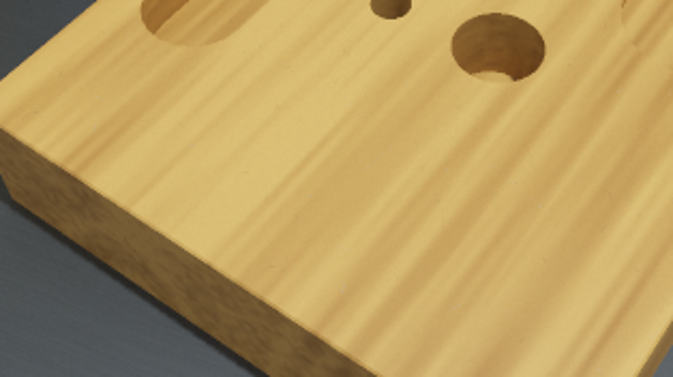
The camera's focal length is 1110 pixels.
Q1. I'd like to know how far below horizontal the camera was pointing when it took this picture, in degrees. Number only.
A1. 55

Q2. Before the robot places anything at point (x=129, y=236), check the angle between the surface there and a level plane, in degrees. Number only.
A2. 90

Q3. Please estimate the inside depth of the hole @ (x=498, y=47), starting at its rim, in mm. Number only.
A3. 19

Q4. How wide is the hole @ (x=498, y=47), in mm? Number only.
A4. 20

